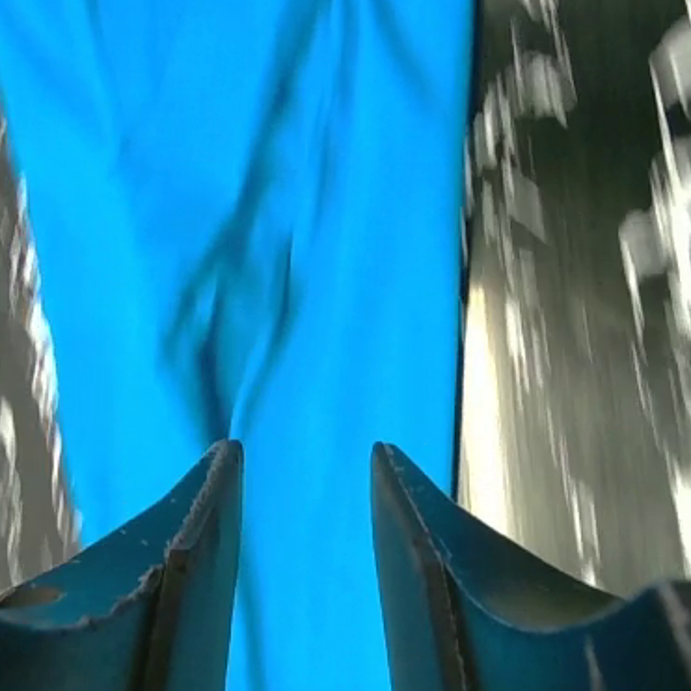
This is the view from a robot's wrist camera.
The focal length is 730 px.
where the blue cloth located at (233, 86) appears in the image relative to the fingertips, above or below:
above
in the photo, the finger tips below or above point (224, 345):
below
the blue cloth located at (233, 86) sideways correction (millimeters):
28 left
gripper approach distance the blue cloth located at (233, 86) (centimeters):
18.2
